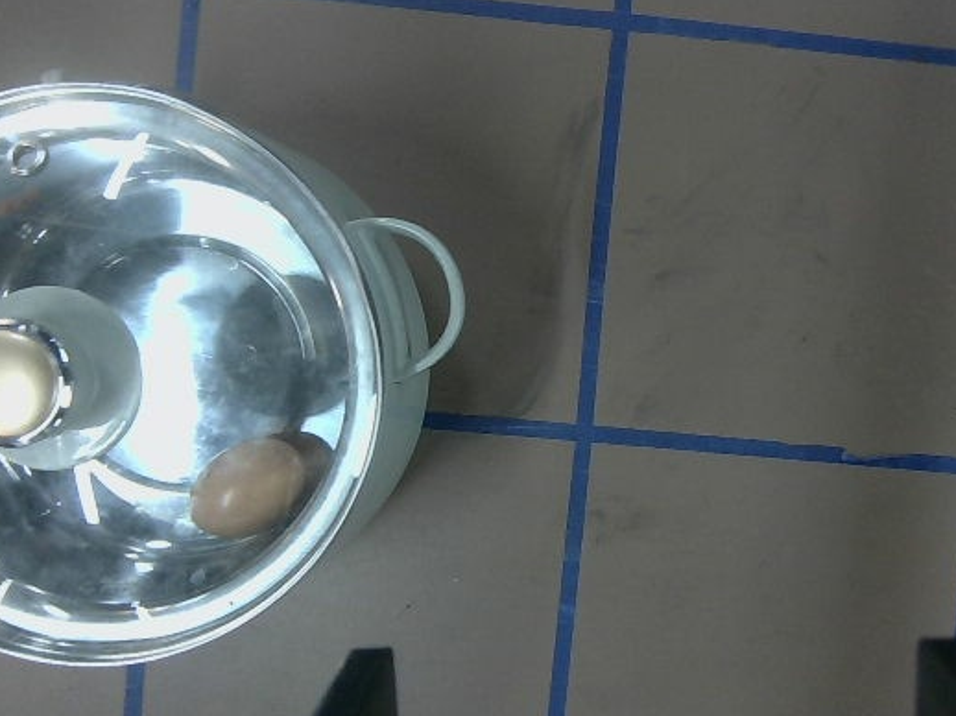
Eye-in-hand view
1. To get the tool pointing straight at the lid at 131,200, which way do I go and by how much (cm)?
Left: 23.2 cm, up: 10.5 cm
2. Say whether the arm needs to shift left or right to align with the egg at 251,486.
Left
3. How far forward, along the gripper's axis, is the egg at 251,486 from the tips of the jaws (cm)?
24.2 cm
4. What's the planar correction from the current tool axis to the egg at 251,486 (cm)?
Left: 17.1 cm, down: 3.0 cm
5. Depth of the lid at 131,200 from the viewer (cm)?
41.1 cm
